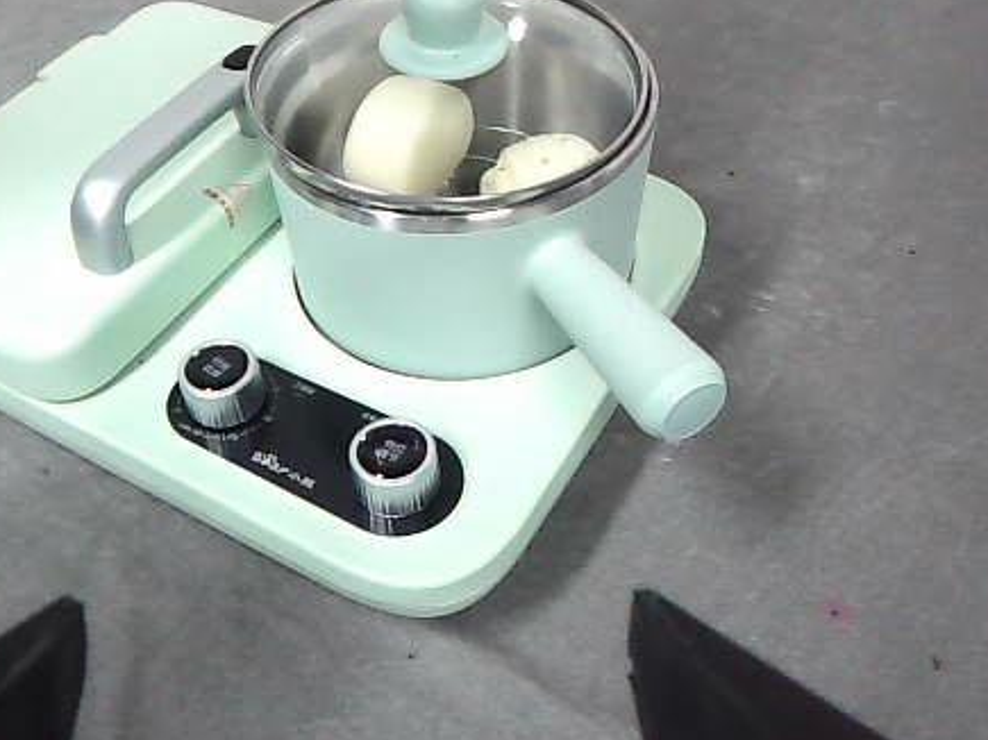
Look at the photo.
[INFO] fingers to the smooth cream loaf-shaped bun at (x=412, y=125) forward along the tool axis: 33.3 cm.
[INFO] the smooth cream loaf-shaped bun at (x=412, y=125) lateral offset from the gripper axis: 2.5 cm to the right.
